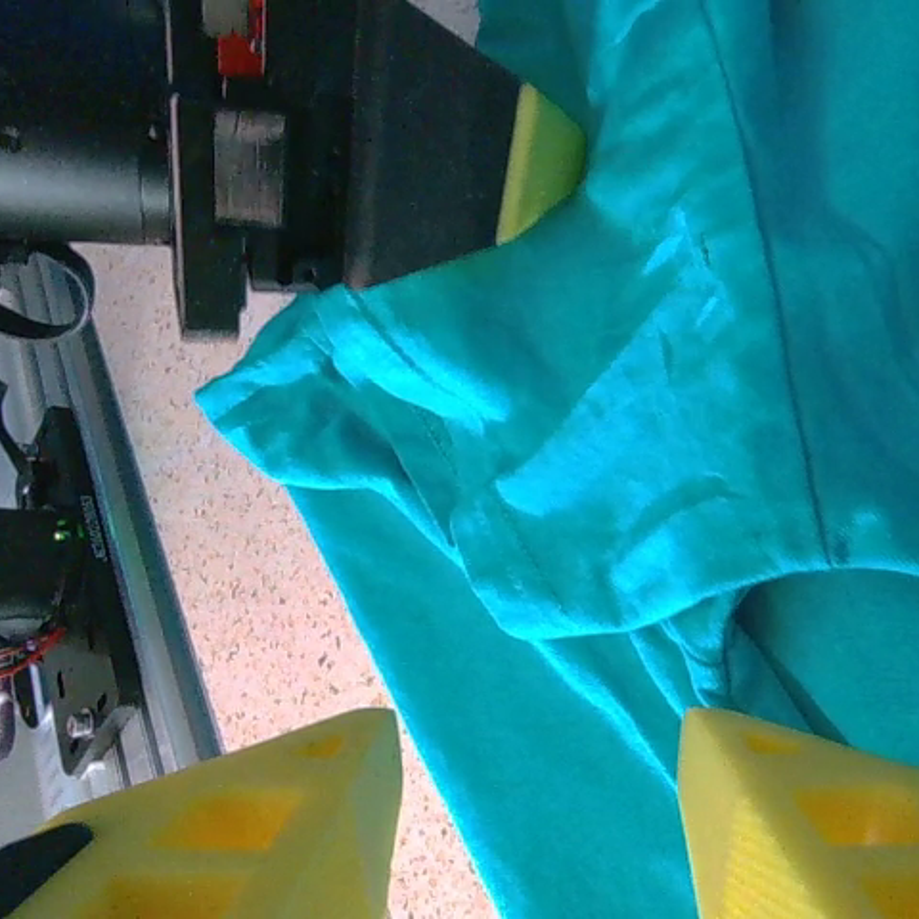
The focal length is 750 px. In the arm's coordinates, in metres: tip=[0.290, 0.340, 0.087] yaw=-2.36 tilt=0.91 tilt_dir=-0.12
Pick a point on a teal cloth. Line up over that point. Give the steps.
Teal cloth: at (816, 334)
Going straight down, the gripper lands at: (757, 700)
Gap right in the image ≈ 0.020 m
Gap up in the image ≈ 0.068 m
Image right, in the arm's axes = (cos(yaw), sin(yaw)) = (cos(-2.36), sin(-2.36)) = (-0.710, -0.704)
Image up, in the arm's axes = (-sin(yaw), cos(yaw)) = (0.704, -0.710)
Move = gap right × image right + gap up × image up = 0.020 × (-0.710, -0.704) + 0.068 × (0.704, -0.710) = (0.034, -0.062) m
Goal = tip + move = (0.290, 0.340) + (0.034, -0.062) = (0.324, 0.278) m
Length of the move = √(0.034² + (-0.062)²) = 0.071 m
Already lined up (within 0.02 m)? 0.071 ≥ 0.02, so no
